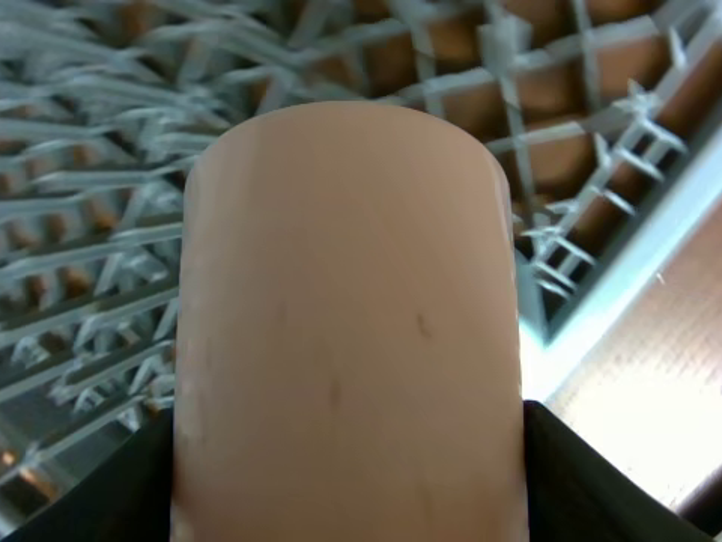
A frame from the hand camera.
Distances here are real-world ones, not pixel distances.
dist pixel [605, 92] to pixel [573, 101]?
Approximately 0.014 meters
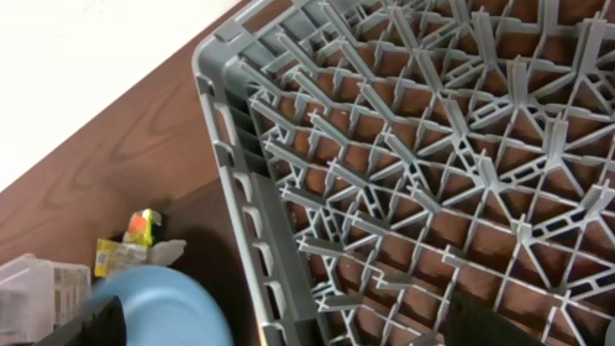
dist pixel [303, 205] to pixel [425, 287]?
Approximately 0.150 meters
